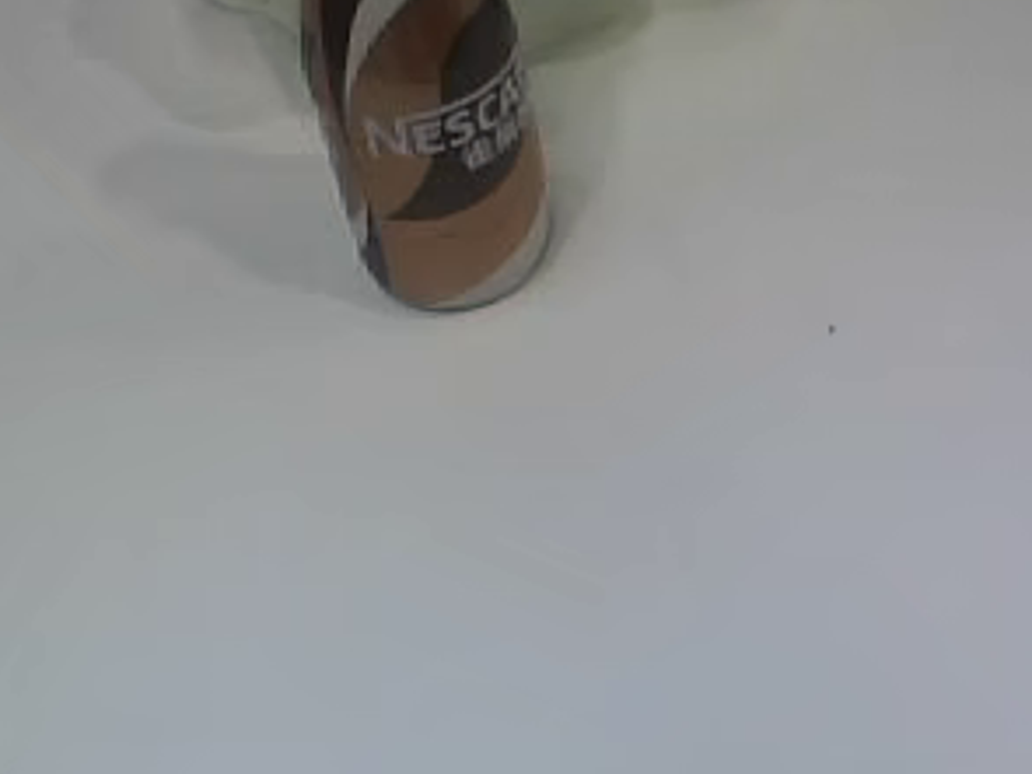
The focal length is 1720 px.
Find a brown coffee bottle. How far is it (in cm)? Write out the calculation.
Pixel: (414, 71)
Edges: (313, 91), (515, 48)
Apparent span = sqrt((515 - 313)^2 + (91 - 48)^2) = 207 px
Real span: about 5.3 cm
Depth = focal length * real span / apparent span = 1720 * 5.3 / 207 = 44.0 cm
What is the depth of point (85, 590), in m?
0.45
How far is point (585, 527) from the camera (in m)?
0.44
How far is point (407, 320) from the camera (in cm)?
49.8
